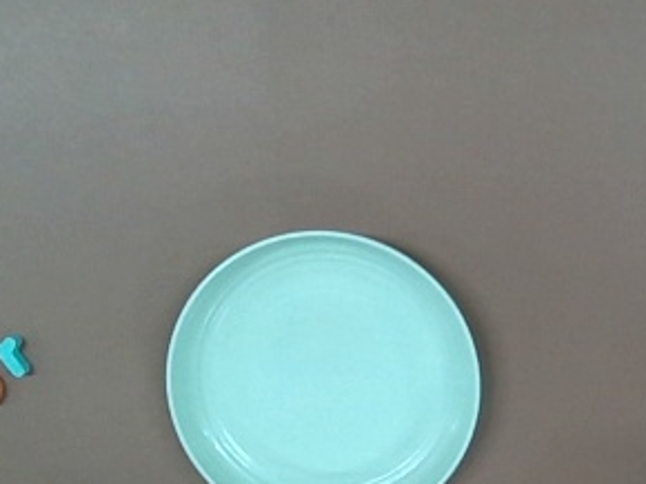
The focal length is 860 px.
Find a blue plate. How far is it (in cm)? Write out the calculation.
Pixel: (320, 369)
Endpoints: (167, 382), (480, 382)
Size in pixels = 480 − 167 = 313 px
Real size ≈ 19.9 cm
Depth = focal length × real size ÷ size in pixels = 860 × 19.9 ÷ 313 = 54.7 cm
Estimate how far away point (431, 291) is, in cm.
53.5
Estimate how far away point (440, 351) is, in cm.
55.3
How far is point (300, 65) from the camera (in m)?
0.53
